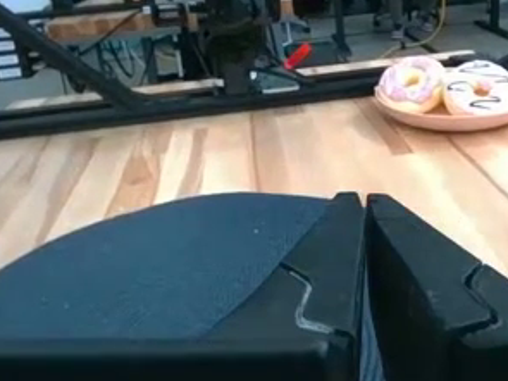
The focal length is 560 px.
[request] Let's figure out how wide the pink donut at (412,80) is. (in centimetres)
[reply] 7.6 cm
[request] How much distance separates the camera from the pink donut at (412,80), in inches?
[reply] 26.8 in
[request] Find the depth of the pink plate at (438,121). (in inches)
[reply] 24.3 in
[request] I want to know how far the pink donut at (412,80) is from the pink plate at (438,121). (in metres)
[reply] 0.083 m
